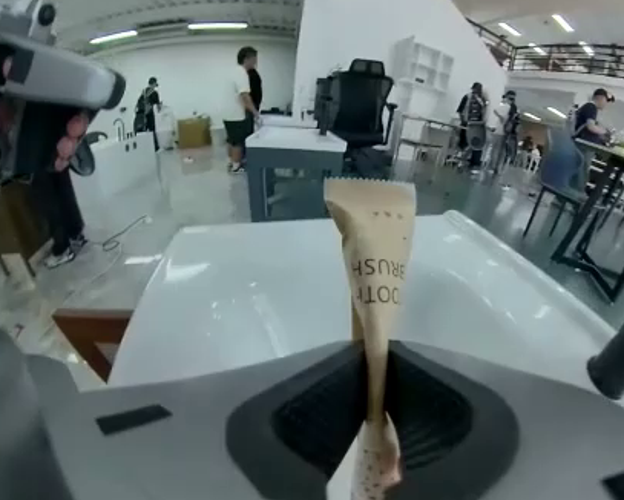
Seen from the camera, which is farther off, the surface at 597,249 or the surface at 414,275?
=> The surface at 597,249 is deeper.
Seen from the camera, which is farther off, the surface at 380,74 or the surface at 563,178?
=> The surface at 380,74 is deeper.
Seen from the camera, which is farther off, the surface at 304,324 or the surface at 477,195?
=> The surface at 477,195 is deeper.
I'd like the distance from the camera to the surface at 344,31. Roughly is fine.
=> That's 2209 mm.
